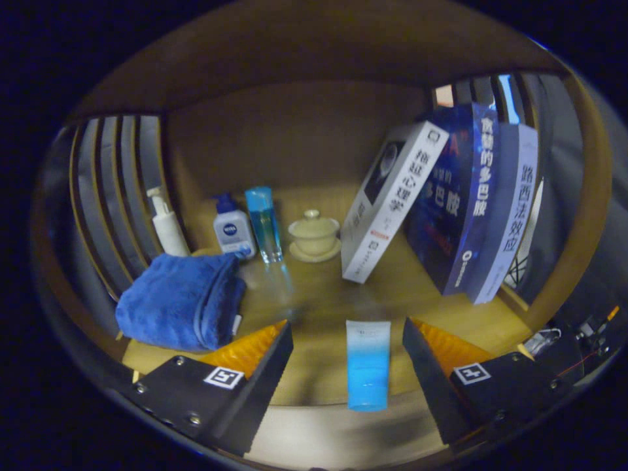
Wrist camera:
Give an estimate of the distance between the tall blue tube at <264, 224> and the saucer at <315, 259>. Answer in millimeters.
Measured point to point, the tall blue tube at <264, 224> and the saucer at <315, 259> are 101 mm apart.

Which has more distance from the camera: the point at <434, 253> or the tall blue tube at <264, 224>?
Depth comparison of the tall blue tube at <264, 224> and the point at <434, 253>: the farther is the tall blue tube at <264, 224>.

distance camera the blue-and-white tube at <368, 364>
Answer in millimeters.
In this image, the depth of the blue-and-white tube at <368, 364> is roughly 146 mm.

